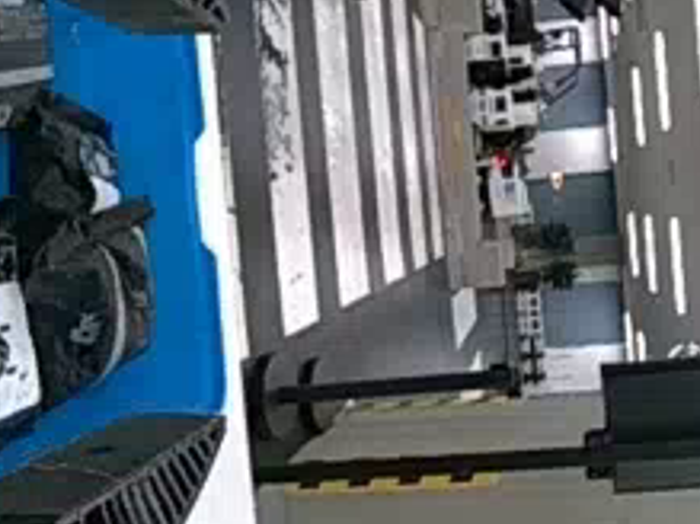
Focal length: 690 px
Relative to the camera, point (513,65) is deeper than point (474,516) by 636 cm.
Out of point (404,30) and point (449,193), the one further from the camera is point (449,193).
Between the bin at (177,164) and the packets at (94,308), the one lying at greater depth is the bin.
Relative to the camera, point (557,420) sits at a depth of 279 cm.
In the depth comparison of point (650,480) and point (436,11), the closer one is point (650,480).
